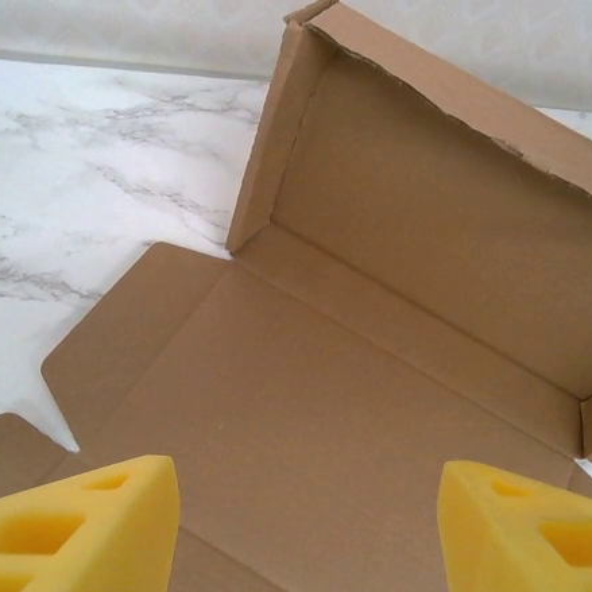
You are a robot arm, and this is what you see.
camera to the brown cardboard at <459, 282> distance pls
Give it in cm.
About 35.6 centimetres.
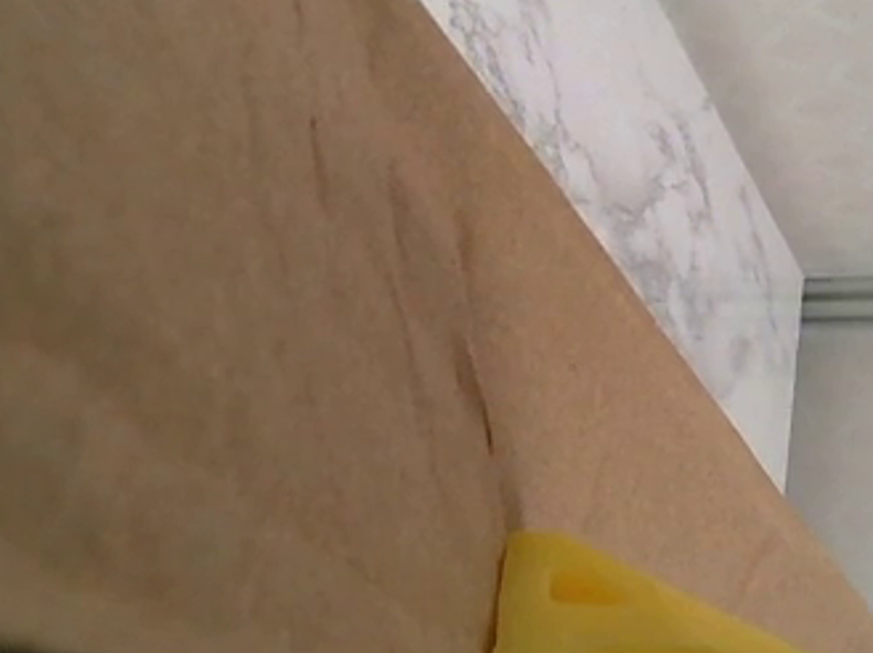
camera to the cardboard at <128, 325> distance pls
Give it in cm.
About 6.1 centimetres.
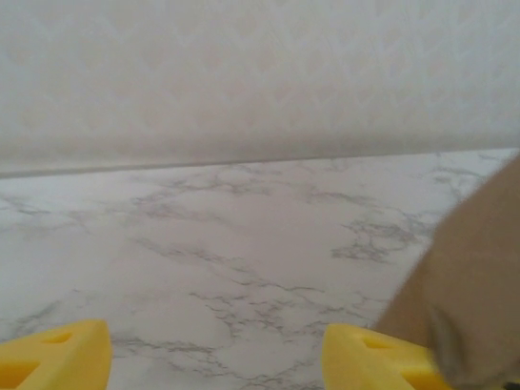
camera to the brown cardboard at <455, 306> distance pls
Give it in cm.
About 7.6 centimetres.
